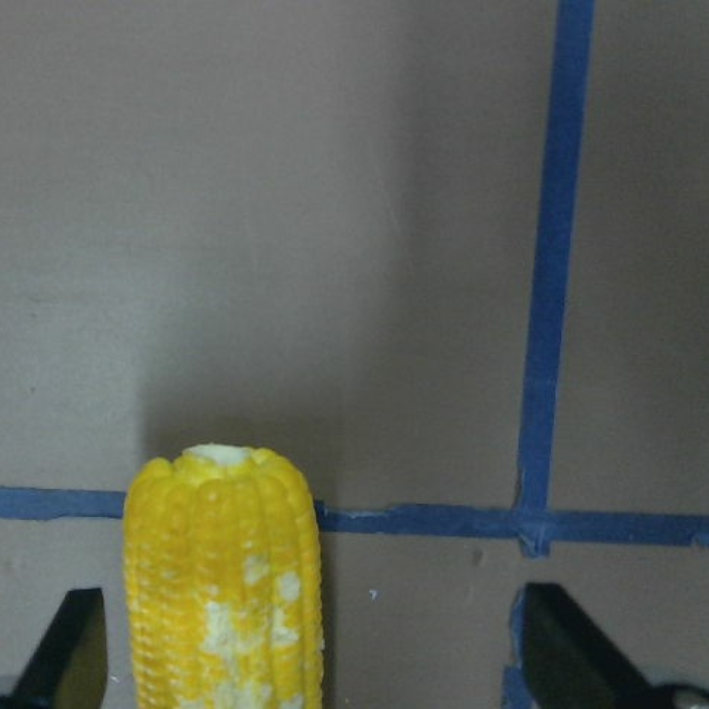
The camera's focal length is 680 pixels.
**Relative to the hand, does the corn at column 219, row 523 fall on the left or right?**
left

